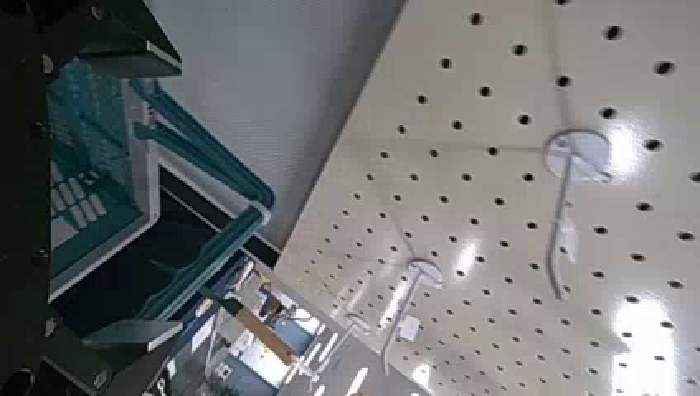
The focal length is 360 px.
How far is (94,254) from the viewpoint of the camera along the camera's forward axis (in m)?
0.313

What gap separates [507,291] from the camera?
0.306 metres

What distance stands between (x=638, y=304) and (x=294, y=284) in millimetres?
380

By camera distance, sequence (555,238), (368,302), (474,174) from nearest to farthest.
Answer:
1. (555,238)
2. (474,174)
3. (368,302)

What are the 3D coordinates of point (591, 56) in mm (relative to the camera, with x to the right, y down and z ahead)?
(120, -73, 178)

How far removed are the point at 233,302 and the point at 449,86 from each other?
0.350m

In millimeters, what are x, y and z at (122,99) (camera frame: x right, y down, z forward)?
(-159, -71, 246)

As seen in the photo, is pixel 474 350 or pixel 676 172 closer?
pixel 676 172

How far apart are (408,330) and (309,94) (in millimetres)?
292

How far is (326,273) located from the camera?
439 mm

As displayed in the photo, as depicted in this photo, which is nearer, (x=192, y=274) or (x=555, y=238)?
(x=555, y=238)

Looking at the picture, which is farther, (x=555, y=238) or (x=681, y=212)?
(x=681, y=212)

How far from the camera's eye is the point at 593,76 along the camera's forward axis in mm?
183

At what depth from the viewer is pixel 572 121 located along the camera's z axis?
0.200m

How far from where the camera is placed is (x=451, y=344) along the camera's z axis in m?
0.401

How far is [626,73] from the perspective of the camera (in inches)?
6.89

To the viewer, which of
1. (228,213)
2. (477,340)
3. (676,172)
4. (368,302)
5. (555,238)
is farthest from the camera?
(228,213)

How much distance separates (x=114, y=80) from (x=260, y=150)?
18.0 cm

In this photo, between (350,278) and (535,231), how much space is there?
0.221 m

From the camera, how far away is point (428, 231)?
309mm

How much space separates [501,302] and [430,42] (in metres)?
0.231

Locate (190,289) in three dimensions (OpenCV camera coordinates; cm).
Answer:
(-8.8, 4.8, 19.5)

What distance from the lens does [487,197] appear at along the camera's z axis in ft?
0.847
